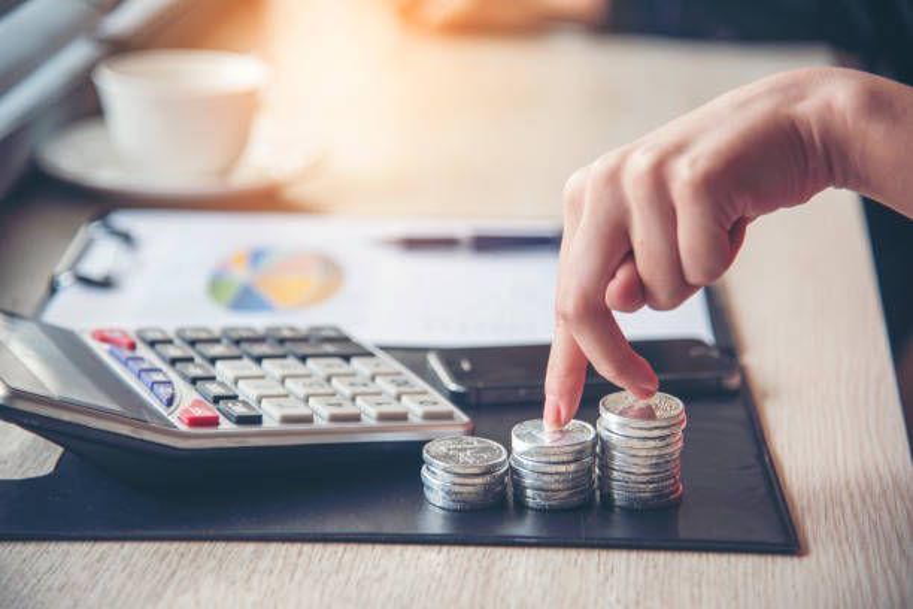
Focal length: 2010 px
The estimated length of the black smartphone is 11.9 centimetres.
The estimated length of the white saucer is 13.8 centimetres.
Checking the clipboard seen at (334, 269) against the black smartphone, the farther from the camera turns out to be the clipboard.
